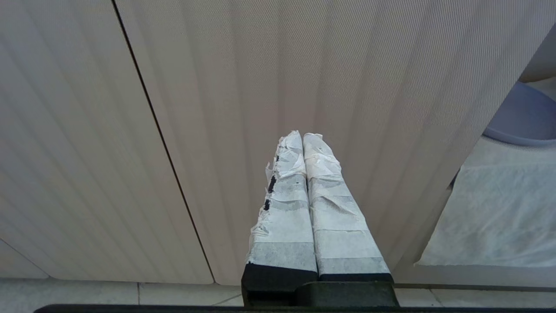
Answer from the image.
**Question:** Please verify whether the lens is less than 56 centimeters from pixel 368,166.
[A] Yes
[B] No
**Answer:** [A]

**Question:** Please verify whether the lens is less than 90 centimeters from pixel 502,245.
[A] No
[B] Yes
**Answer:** [B]

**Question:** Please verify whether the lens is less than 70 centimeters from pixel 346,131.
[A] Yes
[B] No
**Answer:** [A]

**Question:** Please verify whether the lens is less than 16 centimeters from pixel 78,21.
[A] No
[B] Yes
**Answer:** [A]

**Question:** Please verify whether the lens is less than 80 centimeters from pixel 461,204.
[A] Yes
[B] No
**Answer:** [A]

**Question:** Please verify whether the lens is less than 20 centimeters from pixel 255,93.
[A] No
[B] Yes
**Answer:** [A]

